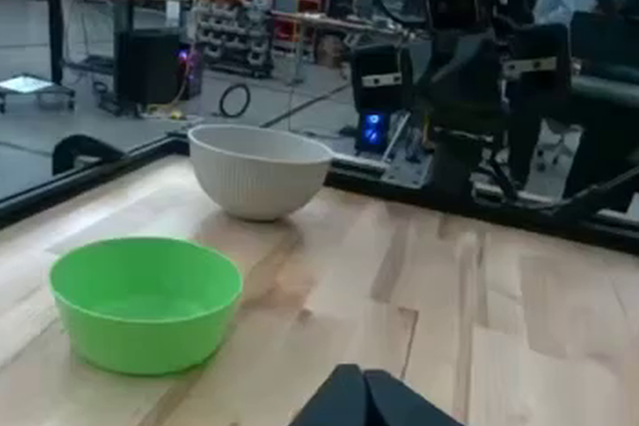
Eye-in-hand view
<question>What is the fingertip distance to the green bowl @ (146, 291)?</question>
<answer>13.5 in</answer>
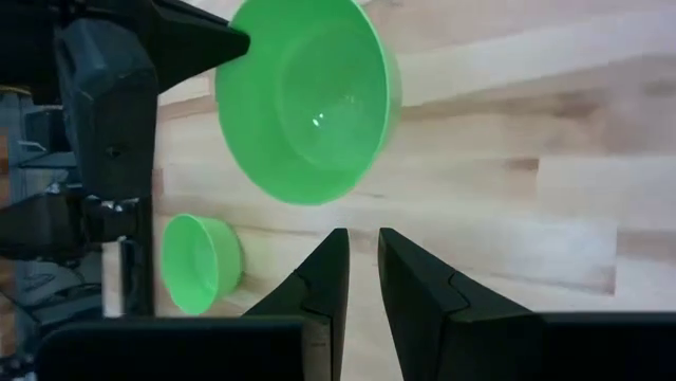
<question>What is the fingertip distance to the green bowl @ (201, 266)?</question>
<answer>15.8 in</answer>
